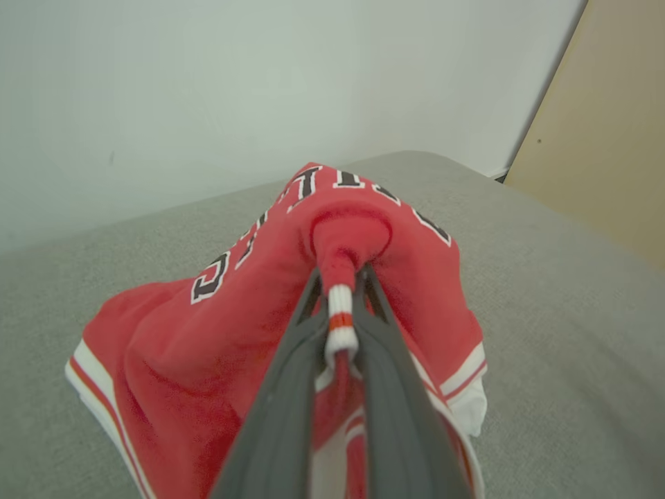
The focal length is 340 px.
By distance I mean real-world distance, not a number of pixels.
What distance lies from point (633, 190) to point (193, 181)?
993 mm

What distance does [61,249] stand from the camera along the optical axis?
0.258 metres

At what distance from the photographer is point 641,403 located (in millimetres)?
237

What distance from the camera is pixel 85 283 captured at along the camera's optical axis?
23.0cm

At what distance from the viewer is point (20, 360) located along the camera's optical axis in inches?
6.91

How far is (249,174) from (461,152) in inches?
25.99

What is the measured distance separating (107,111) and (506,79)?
926 mm

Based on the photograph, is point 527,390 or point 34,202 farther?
point 34,202

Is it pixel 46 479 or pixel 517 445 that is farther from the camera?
pixel 517 445

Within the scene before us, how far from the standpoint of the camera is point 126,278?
238mm

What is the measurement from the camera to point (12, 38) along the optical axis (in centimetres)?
29.8

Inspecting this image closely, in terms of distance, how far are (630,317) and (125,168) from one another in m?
0.596

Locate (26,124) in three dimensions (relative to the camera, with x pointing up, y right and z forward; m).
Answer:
(0.129, -0.313, 0.335)

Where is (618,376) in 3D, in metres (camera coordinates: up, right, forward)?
(-0.104, 0.234, 0.255)

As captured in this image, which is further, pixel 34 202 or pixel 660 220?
pixel 660 220

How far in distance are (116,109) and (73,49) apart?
0.066 meters

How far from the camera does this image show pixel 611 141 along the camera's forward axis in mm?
813

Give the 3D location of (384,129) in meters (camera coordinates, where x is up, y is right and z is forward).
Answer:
(0.250, 0.111, 0.707)

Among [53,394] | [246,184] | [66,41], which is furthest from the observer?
[246,184]

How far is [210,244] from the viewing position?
284 millimetres

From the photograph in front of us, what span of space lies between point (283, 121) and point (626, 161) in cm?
84.1

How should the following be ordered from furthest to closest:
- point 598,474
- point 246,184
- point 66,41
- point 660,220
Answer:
point 660,220
point 246,184
point 66,41
point 598,474

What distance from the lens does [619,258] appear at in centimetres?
41.4
